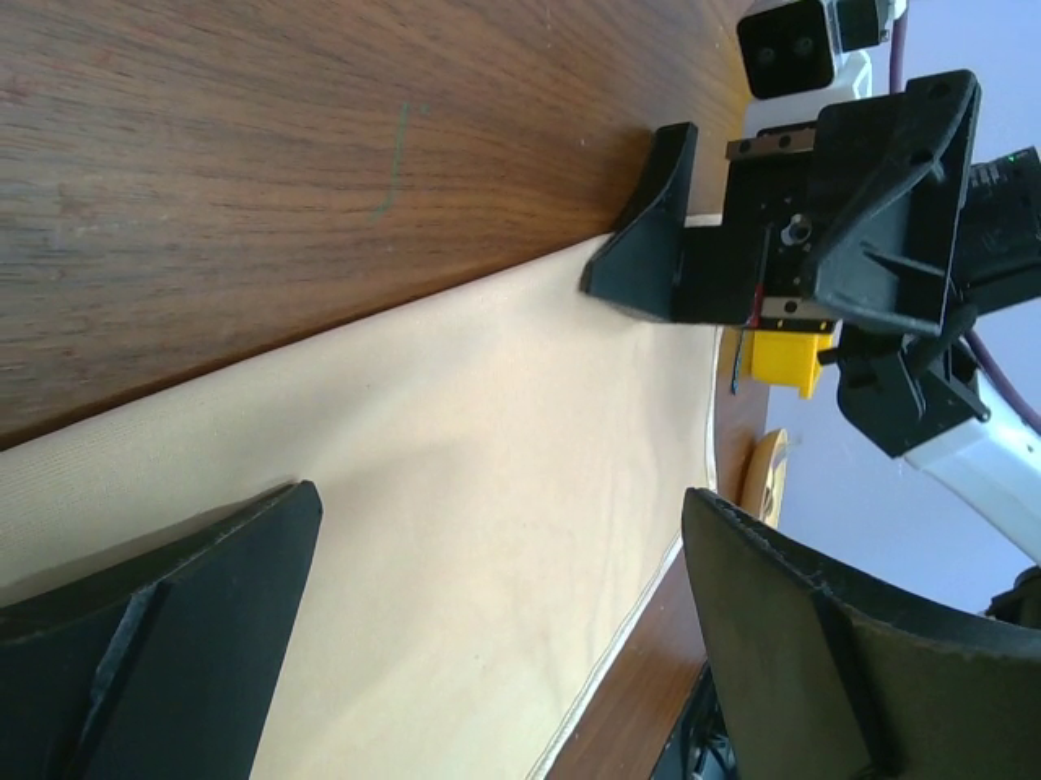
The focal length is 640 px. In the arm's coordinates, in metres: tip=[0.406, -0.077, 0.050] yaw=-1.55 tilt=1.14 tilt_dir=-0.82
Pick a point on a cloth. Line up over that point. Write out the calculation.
Cloth: pixel (456, 488)
Where the gripper would land: (363, 469)
Offset right in the image: about 0.043 m
Offset up in the image: about -0.019 m
Image right, in the arm's axes = (cos(yaw), sin(yaw)) = (cos(-1.55), sin(-1.55)) = (0.021, -1.000)
Image up, in the arm's axes = (-sin(yaw), cos(yaw)) = (1.000, 0.021)
Move = offset right * image right + offset up * image up = 0.043 * (0.021, -1.000) + (-0.019) * (1.000, 0.021) = (-0.018, -0.043) m
New position = tip + move = (0.406, -0.077) + (-0.018, -0.043) = (0.388, -0.120) m
Distance to move = sqrt((-0.018)^2 + (-0.043)^2) = 0.047 m
Lined up already (within 0.02 m)? 0.047 >= 0.02, so no
